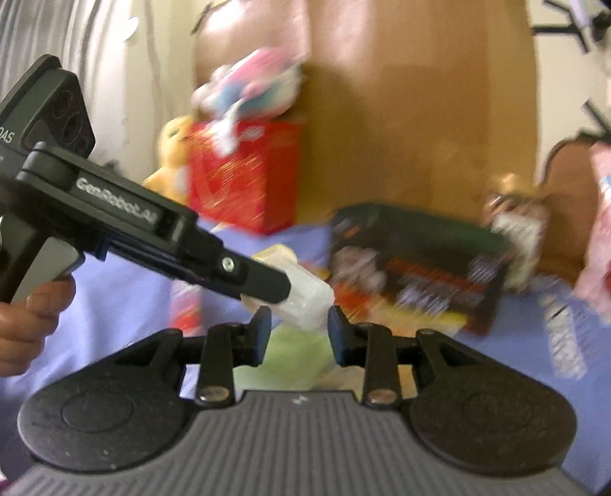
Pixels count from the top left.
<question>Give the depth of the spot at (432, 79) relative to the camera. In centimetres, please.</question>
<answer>I'd estimate 35 centimetres.</answer>
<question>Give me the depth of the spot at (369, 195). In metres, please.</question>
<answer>Looks like 0.48 metres.</answer>
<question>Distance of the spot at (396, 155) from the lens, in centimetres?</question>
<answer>Roughly 43 centimetres.</answer>
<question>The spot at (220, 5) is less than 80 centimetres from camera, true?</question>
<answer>Yes.</answer>
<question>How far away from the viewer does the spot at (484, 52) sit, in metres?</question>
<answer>The camera is 0.28 metres from the spot at (484, 52).</answer>
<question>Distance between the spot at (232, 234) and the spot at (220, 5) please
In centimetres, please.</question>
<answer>approx 57 centimetres</answer>
